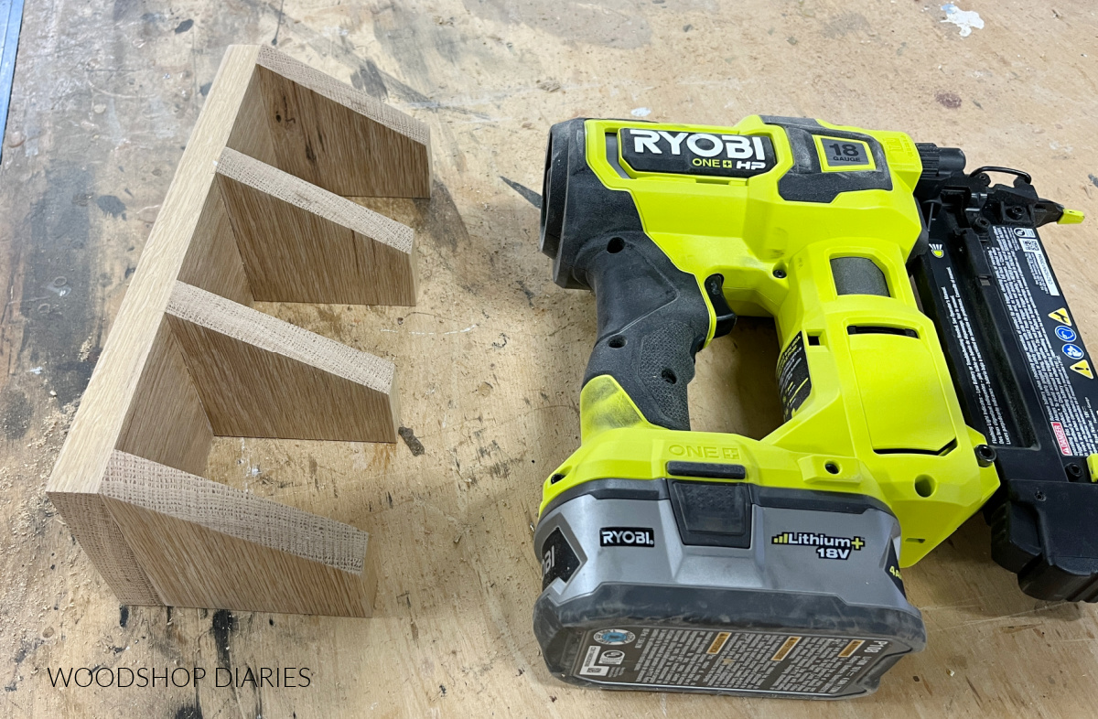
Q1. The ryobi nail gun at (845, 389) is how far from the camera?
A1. roughly 0.393 meters

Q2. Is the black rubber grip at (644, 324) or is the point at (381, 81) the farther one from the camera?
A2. the point at (381, 81)

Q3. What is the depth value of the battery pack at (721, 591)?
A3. roughly 0.349 meters

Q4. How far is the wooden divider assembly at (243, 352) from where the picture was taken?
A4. roughly 0.396 meters

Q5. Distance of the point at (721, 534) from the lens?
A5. roughly 0.359 meters

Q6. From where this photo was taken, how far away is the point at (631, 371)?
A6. roughly 0.409 meters

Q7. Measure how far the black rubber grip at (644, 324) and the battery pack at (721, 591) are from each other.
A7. roughly 0.115 meters

